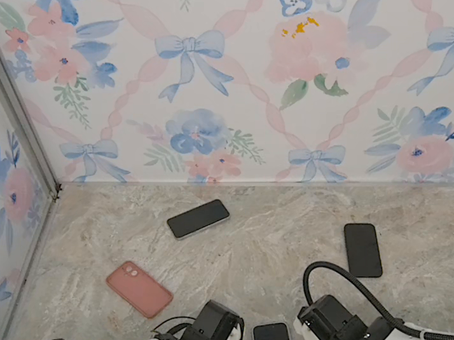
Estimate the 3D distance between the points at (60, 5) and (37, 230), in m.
0.549
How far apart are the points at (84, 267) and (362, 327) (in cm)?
65.2
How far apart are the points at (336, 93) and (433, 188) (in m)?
0.386
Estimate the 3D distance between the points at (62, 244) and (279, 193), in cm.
54.2
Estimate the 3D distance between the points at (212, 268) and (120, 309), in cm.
21.7
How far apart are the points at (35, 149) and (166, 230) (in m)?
0.373
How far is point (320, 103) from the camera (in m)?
1.081
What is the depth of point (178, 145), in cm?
117.6
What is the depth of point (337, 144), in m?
1.180
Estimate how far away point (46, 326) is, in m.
0.980
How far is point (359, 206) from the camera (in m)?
1.192
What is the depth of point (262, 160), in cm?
121.5
